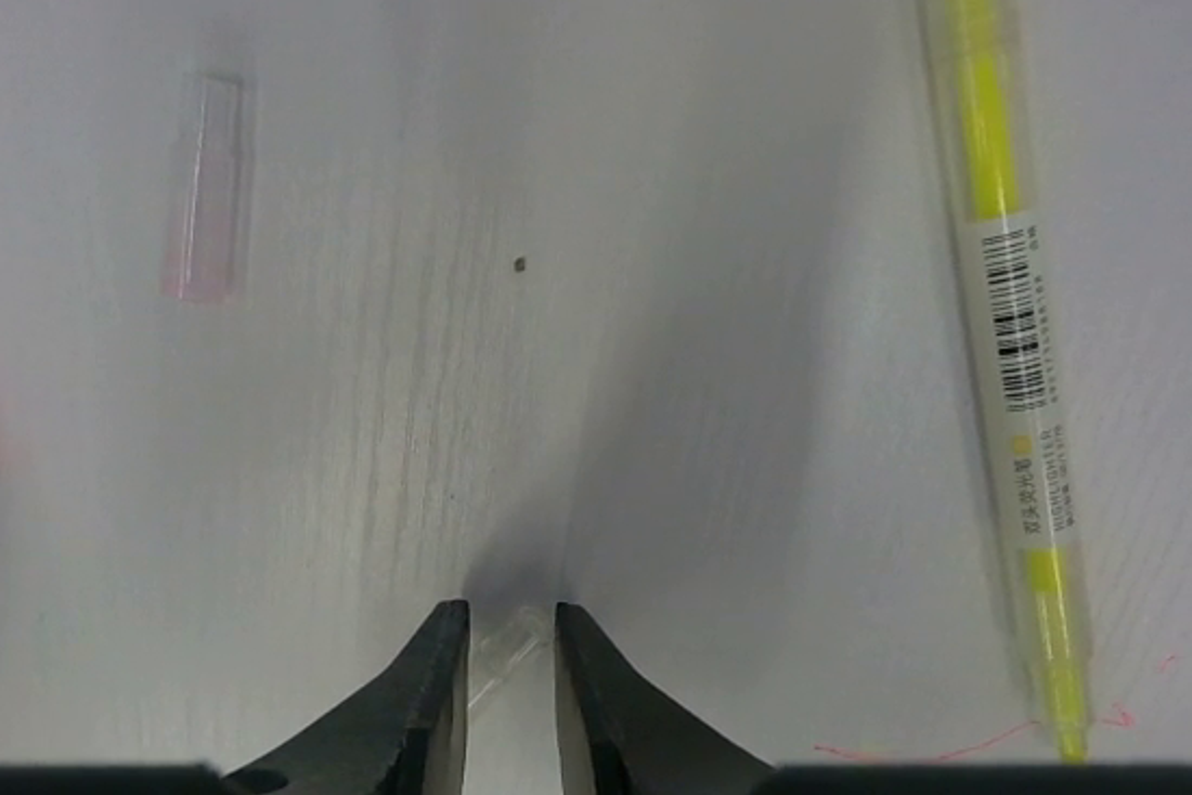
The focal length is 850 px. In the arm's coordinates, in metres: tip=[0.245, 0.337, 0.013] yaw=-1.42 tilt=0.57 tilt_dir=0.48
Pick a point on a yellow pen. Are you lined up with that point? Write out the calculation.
Yellow pen: pixel (1000, 310)
Spot straight below the gripper: (513, 616)
Offset right in the picture ≈ 0.071 m
Offset up in the picture ≈ 0.055 m
Picture right, in the arm's axes = (cos(yaw), sin(yaw)) = (cos(-1.42), sin(-1.42)) = (0.150, -0.989)
Picture up, in the arm's axes = (-sin(yaw), cos(yaw)) = (0.989, 0.150)
Move = offset right × picture right + offset up × picture up = 0.071 × (0.150, -0.989) + 0.055 × (0.989, 0.150) = (0.065, -0.062) m
New position = tip + move = (0.245, 0.337) + (0.065, -0.062) = (0.310, 0.275) m
Distance to move = √(0.065² + (-0.062)²) = 0.090 m
Lined up (within 0.02 m)? 0.090 ≥ 0.02, so no
